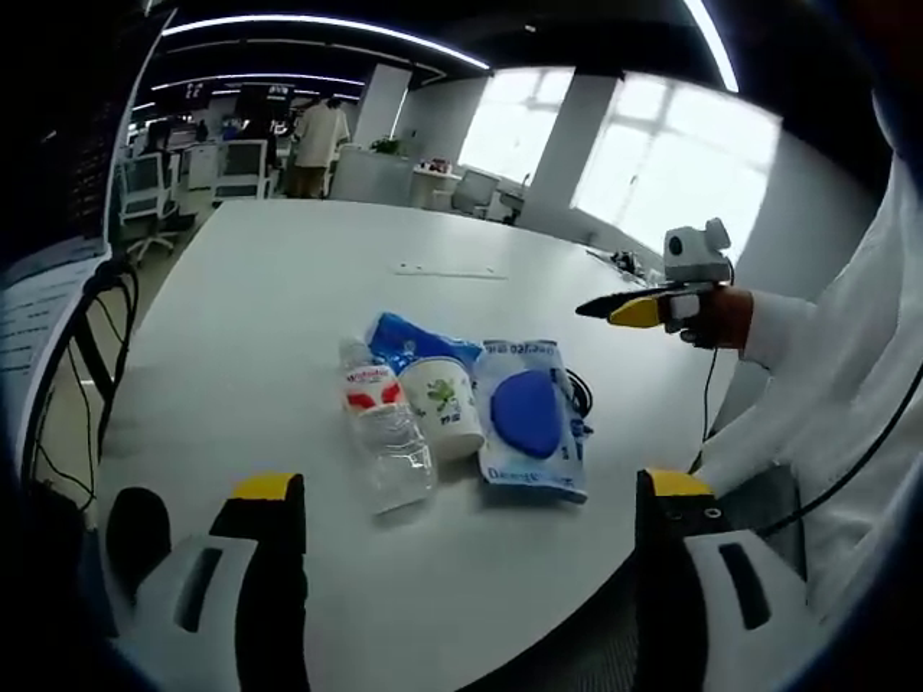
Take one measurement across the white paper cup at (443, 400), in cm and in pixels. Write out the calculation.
Actual size ~ 9.4 cm
Opposite edges: (426, 359), (466, 454)
Size in the image = sqrt((466 - 426)**2 + (454 - 359)**2) = 103 px
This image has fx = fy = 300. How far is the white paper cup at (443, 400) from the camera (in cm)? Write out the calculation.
Depth = focal length * actual size / size in the image = 300 * 9.4 / 103 = 27.4 cm
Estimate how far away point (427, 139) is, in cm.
475.1
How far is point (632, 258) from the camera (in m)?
1.615
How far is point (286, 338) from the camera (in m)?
0.324
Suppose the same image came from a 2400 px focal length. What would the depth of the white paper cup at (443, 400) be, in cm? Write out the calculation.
Depth = focal length * actual size / size in the image = 2400 * 9.4 / 103 = 219.0 cm
